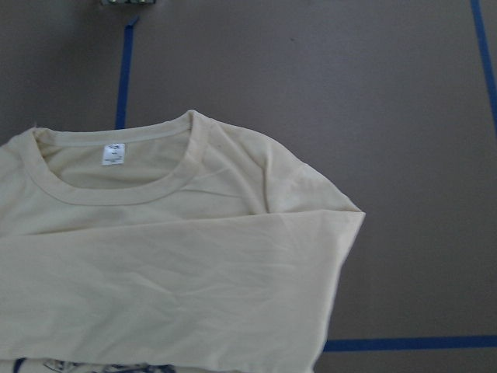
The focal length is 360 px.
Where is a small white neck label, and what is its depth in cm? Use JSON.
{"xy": [112, 155], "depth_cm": 36.9}
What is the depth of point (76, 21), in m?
0.414
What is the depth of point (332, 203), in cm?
35.5
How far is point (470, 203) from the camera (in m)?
0.354
